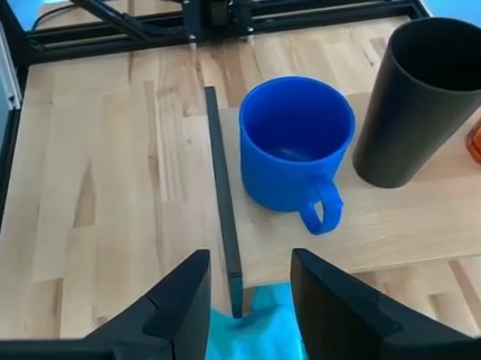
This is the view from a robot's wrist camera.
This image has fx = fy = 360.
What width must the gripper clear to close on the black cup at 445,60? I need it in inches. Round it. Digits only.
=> 3
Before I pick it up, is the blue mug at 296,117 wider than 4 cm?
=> yes
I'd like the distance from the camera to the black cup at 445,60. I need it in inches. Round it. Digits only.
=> 11
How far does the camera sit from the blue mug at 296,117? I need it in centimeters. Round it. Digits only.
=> 32
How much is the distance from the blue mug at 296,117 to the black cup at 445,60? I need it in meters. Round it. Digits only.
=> 0.12
